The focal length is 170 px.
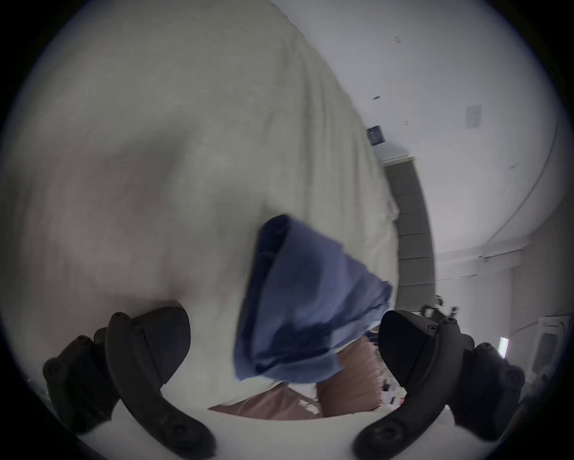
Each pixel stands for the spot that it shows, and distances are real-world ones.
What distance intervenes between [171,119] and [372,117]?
1284mm

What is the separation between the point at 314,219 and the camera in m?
0.19

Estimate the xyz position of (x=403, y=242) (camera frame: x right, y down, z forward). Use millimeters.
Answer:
(738, 77, 919)

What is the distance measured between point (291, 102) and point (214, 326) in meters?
0.24

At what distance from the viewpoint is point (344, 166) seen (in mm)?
314

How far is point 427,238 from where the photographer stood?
828 mm

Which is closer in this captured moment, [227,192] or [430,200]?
[227,192]

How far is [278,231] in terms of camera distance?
0.14 metres

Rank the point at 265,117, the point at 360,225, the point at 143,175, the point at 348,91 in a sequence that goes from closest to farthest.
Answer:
the point at 143,175 < the point at 265,117 < the point at 360,225 < the point at 348,91

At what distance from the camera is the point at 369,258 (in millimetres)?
448

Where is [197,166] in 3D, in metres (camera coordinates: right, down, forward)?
(-0.054, -0.038, 0.088)

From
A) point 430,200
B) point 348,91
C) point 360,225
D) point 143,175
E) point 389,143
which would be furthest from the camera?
point 430,200

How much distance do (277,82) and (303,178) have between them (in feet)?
0.42

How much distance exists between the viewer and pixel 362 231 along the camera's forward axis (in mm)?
392

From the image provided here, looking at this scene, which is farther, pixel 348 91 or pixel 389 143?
pixel 389 143

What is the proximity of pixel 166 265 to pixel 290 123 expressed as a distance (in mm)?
181

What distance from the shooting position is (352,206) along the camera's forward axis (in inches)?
13.19

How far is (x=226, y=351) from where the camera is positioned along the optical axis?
9.2cm

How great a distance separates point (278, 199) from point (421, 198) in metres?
1.25

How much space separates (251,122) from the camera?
122 mm

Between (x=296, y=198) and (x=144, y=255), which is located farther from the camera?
(x=296, y=198)

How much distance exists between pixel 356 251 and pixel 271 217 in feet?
0.86

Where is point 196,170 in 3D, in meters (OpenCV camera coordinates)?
(-0.054, -0.036, 0.087)
